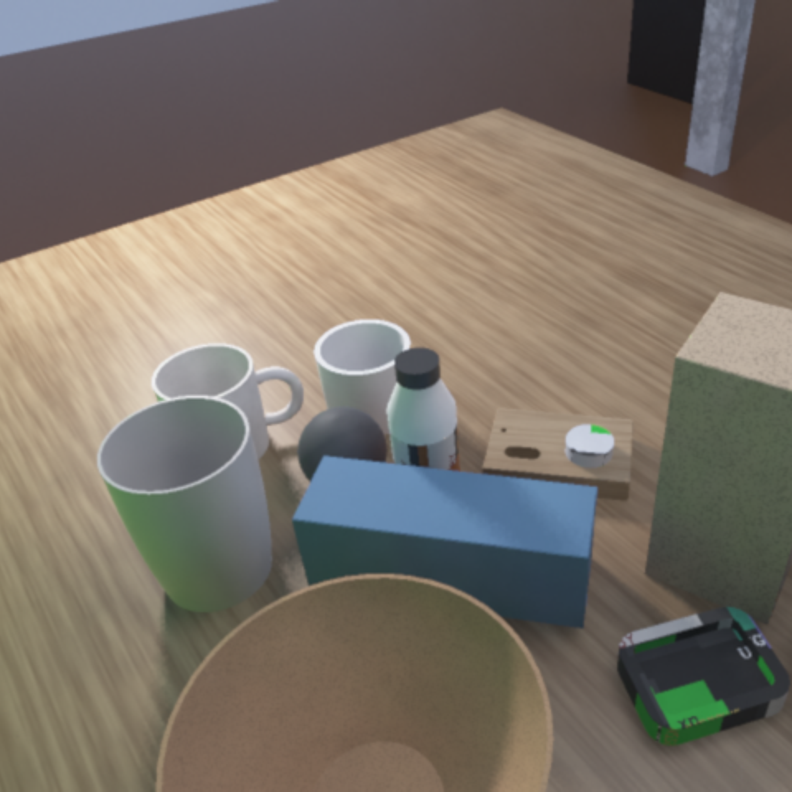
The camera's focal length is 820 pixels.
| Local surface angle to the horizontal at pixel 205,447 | 88° |
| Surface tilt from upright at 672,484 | 0° |
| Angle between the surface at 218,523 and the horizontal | 88° |
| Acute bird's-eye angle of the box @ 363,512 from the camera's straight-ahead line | 70° |
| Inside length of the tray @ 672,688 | 7 cm |
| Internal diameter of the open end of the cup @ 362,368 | 7 cm |
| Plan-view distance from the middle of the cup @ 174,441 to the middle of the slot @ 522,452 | 23 cm |
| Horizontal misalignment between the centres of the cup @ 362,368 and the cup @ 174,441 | 19 cm |
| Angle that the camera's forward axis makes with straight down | 52° |
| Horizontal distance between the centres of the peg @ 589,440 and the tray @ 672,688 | 19 cm |
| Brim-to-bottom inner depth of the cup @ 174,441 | 12 cm |
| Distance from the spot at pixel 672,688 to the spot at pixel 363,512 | 21 cm |
